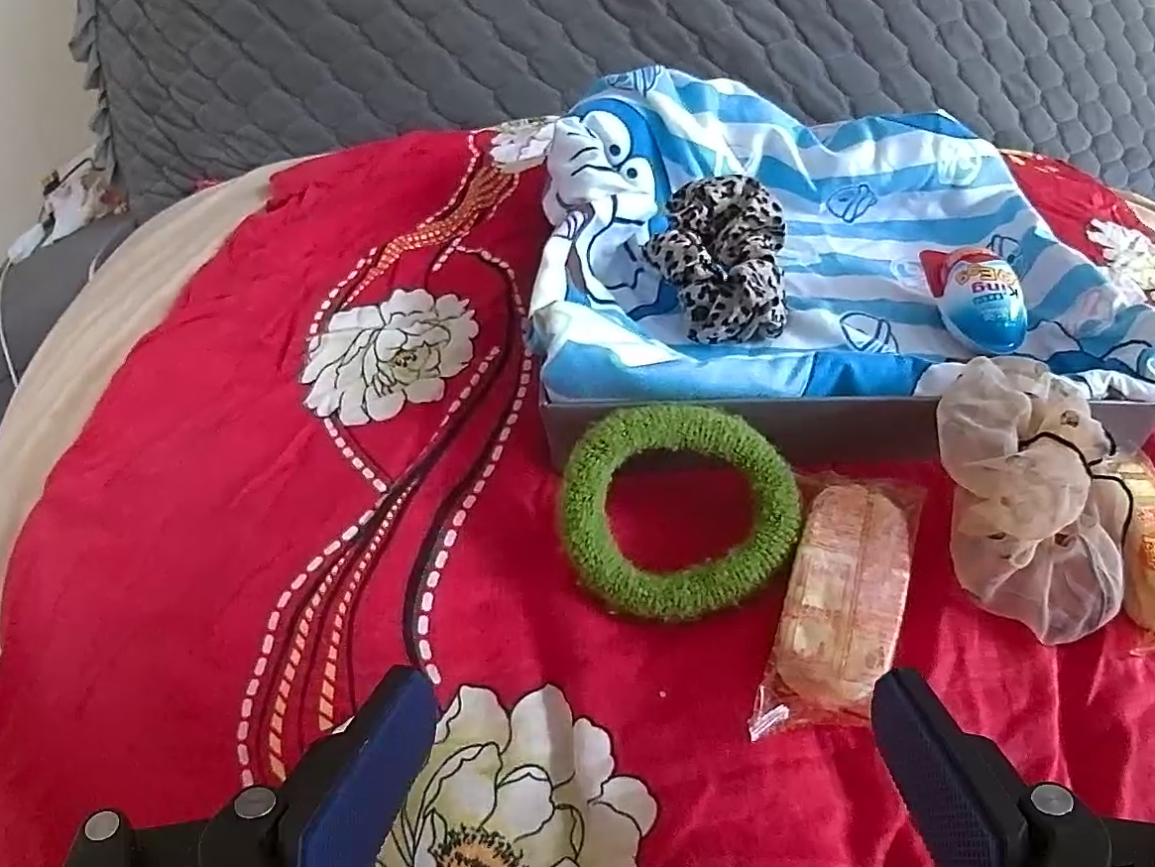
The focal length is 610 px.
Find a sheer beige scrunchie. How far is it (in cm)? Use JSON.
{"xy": [1026, 501], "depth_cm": 17.7}
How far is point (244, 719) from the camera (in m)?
0.160
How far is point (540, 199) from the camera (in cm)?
35.3
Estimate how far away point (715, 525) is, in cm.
22.2
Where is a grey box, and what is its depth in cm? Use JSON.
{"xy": [843, 433], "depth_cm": 23.0}
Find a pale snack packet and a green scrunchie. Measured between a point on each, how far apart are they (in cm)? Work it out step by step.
Pale snack packet: at (849, 600), depth ≈ 18.5 cm
Green scrunchie: at (591, 471), depth ≈ 19.5 cm
Gap in the image plane ≈ 9.1 cm
Depth gap = 19.5 − 18.5 = 1.0 cm
Distance = √(gap in the image plane² + depth gap²) = √(9.1² + 1.0²) = 9.2 cm
